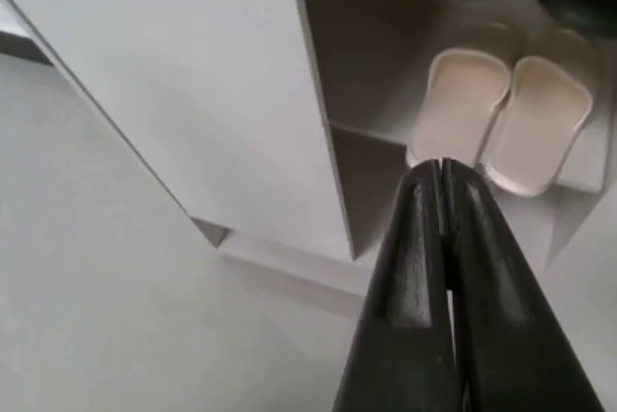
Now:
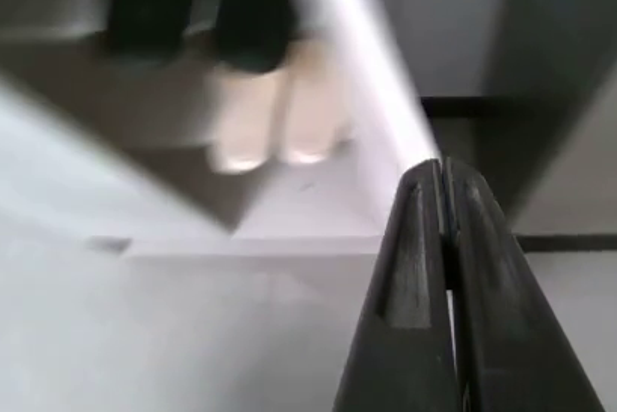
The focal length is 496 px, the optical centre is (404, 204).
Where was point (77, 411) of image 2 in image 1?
[120, 401]
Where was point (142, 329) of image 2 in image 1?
[218, 331]
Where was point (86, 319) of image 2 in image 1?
[165, 302]
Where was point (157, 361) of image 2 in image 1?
[223, 372]
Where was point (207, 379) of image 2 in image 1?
[271, 410]
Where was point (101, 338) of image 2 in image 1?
[173, 328]
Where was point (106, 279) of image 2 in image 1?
[198, 267]
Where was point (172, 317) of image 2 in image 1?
[254, 328]
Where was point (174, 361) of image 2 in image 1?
[241, 377]
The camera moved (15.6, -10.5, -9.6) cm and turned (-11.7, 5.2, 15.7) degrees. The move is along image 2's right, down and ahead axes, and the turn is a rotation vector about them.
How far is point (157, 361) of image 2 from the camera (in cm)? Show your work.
Match in image 1: (223, 372)
Lens distortion: small
Without the rotation = (223, 372) rotated by (11.7, -5.2, -15.7) degrees = (221, 317)
Parallax in x = 221 - 157 = 64 px
Pixels from centre = 221 - 404 = -183 px
Depth = (focal length · move right - pixels from centre · move ahead) / parallax = (496 · 15.6 - (-183) · (-9.6)) / 64 = (7737.6 - 1756.8) / 64 = 5980.8 / 64 = 93.5 cm
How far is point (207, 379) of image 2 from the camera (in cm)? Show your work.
Match in image 1: (271, 410)
Lens distortion: small
Without the rotation = (271, 410) rotated by (11.7, -5.2, -15.7) degrees = (278, 336)
Parallax in x = 278 - 207 = 71 px
Pixels from centre = 278 - 404 = -126 px
Depth = (focal length · move right - pixels from centre · move ahead) / parallax = (496 · 15.6 - (-126) · (-9.6)) / 71 = (7737.6 - 1209.6) / 71 = 6528 / 71 = 91.9 cm
